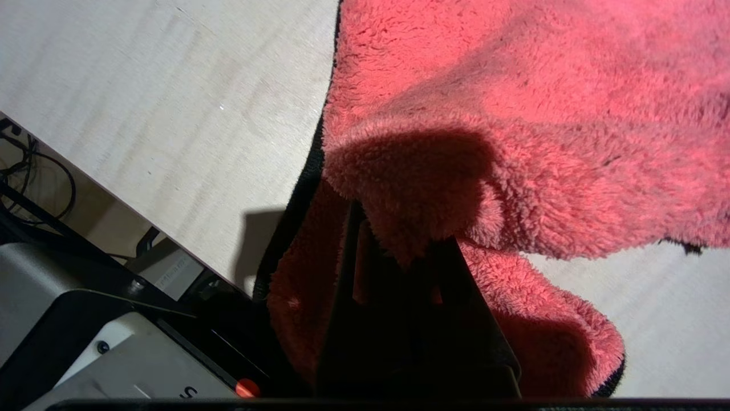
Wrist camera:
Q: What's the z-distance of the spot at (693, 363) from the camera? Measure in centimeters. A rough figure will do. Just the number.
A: 15
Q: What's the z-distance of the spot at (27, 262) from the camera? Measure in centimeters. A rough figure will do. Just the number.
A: 21
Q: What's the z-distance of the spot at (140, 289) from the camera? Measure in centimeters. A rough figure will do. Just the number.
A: 25
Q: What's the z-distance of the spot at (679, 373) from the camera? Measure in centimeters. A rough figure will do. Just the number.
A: 15
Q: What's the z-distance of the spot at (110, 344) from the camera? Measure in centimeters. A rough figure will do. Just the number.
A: 22
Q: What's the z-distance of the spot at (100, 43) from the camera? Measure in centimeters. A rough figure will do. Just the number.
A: 16
